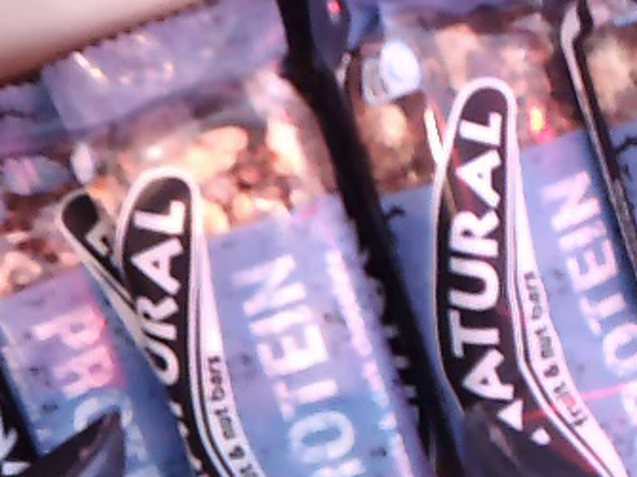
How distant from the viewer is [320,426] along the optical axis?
0.148m

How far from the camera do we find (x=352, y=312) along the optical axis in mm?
146

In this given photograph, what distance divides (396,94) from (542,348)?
0.049 metres

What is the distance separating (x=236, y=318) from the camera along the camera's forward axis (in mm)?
146

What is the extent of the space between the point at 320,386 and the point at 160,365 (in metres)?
0.028

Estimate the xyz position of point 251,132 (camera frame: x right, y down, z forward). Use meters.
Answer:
(-0.011, -0.018, 0.143)

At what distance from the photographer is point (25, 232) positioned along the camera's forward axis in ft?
0.518

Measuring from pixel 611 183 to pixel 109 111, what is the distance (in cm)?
8.7

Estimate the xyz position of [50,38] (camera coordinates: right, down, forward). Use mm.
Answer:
(-42, -32, 134)

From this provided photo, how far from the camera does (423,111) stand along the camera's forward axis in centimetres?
14.2

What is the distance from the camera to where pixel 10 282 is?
0.513ft

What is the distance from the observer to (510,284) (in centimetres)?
14.5

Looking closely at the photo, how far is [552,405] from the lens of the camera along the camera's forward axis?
0.483 ft

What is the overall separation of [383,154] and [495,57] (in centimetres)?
2.5

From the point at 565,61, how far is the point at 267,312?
0.218ft

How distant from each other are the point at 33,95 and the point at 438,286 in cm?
8.2

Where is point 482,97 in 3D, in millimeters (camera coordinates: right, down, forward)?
(27, -23, 145)

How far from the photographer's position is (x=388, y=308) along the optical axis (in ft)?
0.507
